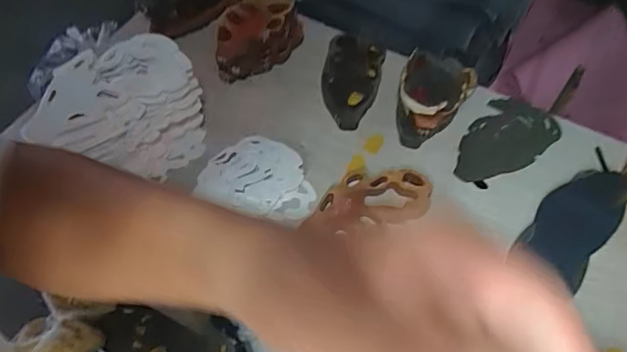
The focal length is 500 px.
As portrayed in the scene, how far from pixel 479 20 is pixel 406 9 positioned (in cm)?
20.9

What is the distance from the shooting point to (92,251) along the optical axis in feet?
0.798

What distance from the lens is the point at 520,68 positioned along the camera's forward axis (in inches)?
66.88

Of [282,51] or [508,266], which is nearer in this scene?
[508,266]

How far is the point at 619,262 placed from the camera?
75.1 cm

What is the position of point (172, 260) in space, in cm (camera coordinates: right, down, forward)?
(-6.1, 3.7, 21.8)

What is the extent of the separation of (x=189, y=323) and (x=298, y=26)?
76.6 cm

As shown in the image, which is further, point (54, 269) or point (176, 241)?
point (54, 269)

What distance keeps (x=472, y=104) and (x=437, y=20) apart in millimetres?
603

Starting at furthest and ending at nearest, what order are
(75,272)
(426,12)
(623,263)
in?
(426,12), (623,263), (75,272)

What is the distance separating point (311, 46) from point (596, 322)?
2.307ft

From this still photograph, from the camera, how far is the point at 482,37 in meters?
1.448

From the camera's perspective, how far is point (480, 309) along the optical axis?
0.146m

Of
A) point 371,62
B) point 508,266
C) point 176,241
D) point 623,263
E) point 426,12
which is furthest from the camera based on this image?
point 426,12

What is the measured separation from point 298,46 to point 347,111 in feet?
0.602

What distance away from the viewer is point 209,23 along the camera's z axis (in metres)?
1.008

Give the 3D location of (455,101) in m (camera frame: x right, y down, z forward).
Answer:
(0.245, -0.126, 0.862)

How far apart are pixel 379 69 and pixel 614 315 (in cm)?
57.9

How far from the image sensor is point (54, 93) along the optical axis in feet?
2.219

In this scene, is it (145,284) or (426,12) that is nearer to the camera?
(145,284)

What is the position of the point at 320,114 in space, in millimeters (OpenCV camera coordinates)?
(14, -114, 946)

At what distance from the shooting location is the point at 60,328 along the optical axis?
1.345 meters

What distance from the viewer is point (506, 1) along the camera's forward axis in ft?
4.355
